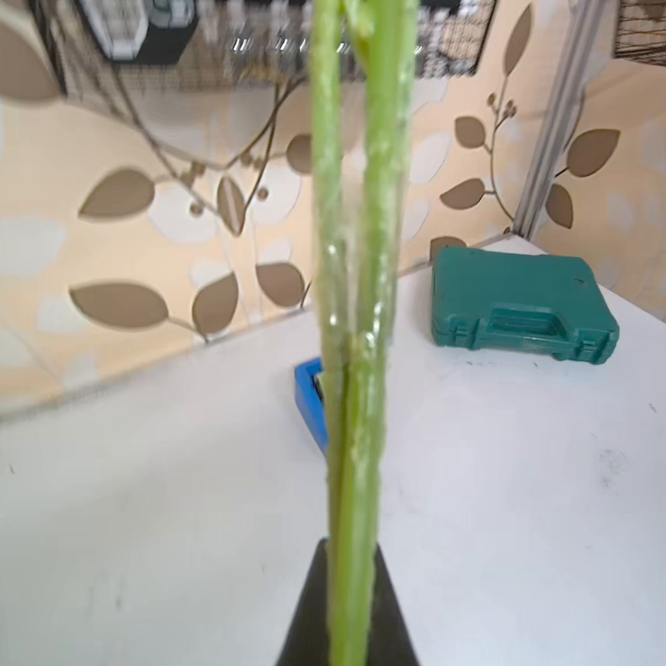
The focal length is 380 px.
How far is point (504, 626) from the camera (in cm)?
32.7
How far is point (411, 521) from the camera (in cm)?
38.8
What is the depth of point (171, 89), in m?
0.407
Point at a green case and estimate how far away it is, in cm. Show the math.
Position in the image: (512, 302)
Opposite edges: (431, 293), (610, 313)
Apparent size = √((610 − 431)² + (313 − 293)²) = 180 px
Physical size ≈ 24.4 cm
Depth = focal length × physical size / apparent size = 380 × 24.4 / 180 = 51.5 cm
